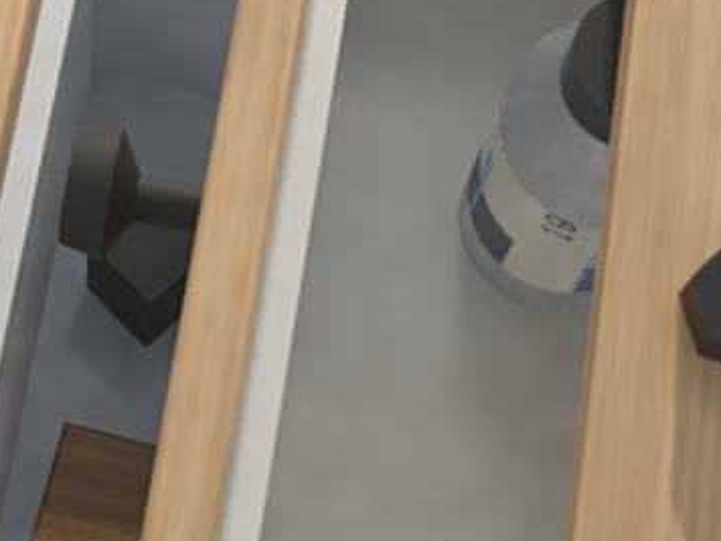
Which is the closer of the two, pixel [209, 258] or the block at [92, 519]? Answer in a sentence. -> Pixel [209, 258] is nearer the lens.
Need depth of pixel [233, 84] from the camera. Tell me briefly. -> About 397 mm.
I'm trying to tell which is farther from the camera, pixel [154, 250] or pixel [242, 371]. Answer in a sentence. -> I'd go with pixel [154, 250].
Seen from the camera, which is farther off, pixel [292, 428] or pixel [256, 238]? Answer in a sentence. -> Pixel [292, 428] is more distant.
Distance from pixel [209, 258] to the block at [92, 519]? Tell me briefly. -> 260 mm
